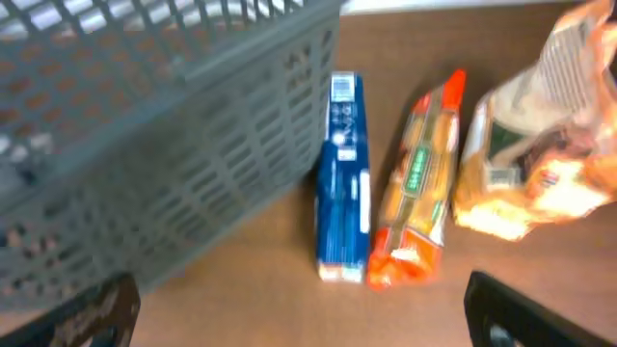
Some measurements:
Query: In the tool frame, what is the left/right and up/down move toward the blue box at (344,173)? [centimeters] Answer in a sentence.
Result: It's 4.4 cm to the right and 8.5 cm down in the gripper's frame.
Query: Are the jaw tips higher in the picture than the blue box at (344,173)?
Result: No.
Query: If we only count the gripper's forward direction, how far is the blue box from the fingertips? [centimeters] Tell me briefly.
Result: Close to 26.7 cm.
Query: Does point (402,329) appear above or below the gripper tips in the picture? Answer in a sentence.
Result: Point (402,329) appears below the gripper tips in the picture.
